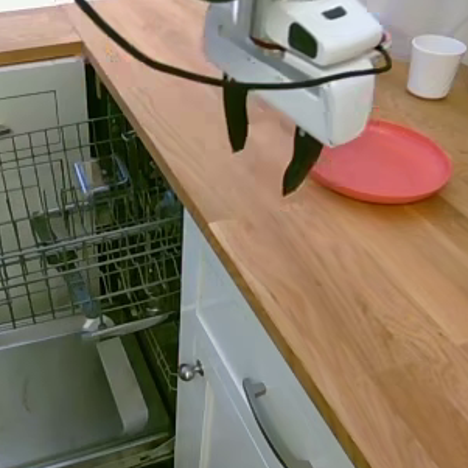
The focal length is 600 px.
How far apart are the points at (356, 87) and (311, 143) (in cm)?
8.6
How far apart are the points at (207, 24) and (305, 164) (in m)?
0.17
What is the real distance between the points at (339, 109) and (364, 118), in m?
0.04
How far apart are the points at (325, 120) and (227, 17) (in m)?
0.14
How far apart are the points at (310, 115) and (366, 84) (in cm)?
5.5
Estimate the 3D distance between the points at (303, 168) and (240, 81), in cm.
10.9
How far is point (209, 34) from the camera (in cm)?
61.4
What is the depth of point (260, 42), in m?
0.53
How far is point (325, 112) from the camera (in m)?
0.50
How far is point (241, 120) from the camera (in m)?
0.64
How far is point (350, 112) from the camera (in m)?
0.49
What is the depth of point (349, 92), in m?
0.48
